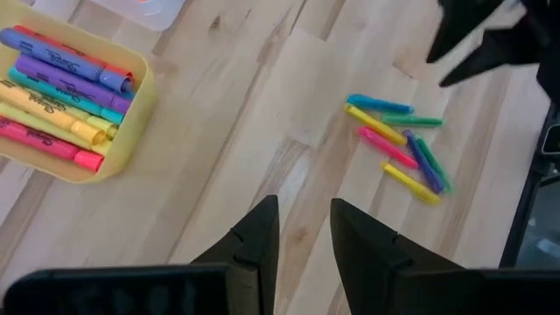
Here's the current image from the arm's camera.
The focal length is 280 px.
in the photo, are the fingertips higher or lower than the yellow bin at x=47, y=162 lower
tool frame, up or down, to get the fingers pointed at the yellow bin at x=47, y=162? down
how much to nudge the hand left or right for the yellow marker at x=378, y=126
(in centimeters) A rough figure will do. right by 10 cm
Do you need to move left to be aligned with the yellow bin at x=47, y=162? yep
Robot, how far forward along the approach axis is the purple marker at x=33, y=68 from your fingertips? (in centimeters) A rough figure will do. 19 cm
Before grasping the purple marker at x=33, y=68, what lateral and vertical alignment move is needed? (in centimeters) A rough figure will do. left by 25 cm / up by 5 cm
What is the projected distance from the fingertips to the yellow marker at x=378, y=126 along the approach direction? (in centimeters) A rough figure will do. 24 cm
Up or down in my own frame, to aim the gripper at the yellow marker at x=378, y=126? down
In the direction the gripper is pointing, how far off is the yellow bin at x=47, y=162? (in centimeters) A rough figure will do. 16 cm
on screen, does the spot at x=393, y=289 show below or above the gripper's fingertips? below
